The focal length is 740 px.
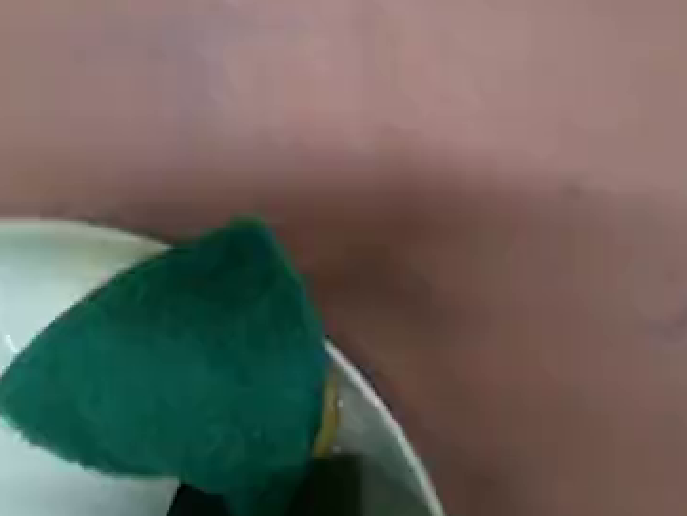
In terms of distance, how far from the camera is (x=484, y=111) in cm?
15.6

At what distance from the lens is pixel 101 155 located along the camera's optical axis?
0.525ft

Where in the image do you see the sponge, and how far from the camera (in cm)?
(170, 374), 12.7 cm

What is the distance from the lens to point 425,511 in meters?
0.160

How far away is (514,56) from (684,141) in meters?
0.040

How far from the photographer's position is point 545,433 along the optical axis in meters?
0.167

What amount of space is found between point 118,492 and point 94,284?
51mm

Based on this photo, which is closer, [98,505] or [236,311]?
[236,311]

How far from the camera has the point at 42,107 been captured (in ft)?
0.521

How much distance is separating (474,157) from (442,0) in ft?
0.108

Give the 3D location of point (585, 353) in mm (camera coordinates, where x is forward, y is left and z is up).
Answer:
(164, -53, -21)

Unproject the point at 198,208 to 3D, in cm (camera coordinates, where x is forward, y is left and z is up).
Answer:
(16.1, 3.2, 1.1)

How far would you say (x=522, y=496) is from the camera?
0.557 feet

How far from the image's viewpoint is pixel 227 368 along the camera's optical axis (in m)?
0.128

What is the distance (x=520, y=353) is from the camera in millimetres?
164

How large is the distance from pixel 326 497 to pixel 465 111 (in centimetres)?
8.3

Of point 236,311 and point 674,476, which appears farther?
point 674,476
